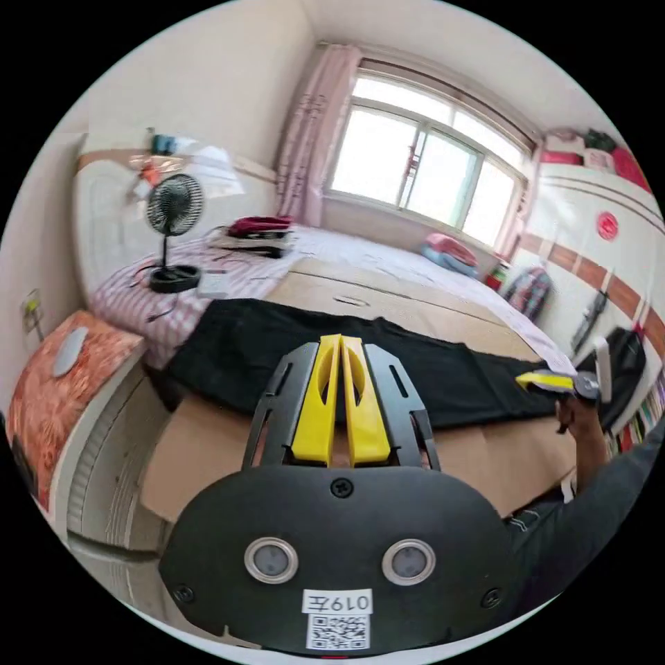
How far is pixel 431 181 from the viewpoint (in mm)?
2645

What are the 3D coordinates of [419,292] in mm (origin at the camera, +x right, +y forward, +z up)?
(524, 1111, 280)

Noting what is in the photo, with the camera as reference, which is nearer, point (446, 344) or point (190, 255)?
point (446, 344)

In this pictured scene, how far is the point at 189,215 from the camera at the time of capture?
2.151 feet

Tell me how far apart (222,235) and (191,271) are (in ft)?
1.899

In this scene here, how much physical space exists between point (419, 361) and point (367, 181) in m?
3.667

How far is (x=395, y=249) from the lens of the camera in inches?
104.83

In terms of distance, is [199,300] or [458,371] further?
[199,300]

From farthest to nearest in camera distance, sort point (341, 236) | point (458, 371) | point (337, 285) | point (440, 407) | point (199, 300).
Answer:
point (341, 236), point (337, 285), point (199, 300), point (458, 371), point (440, 407)

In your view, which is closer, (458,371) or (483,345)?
(458,371)

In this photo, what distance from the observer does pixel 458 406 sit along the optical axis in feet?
1.385

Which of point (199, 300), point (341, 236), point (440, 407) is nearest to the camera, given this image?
point (440, 407)

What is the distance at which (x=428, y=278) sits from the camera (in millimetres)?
1726

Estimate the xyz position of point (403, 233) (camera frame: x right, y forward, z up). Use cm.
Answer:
(122.4, 302.4, 183.9)

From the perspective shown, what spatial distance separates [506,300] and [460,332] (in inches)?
129.12

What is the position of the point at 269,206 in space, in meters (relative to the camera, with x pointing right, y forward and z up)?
(-0.975, 2.478, 1.997)

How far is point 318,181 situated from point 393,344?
124.50 inches

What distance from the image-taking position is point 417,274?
1.705 m

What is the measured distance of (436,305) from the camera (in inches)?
38.92

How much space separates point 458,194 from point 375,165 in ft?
5.547

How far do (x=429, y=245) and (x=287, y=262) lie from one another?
9.099 feet

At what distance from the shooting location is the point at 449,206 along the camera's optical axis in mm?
2865

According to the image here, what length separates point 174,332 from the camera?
553mm
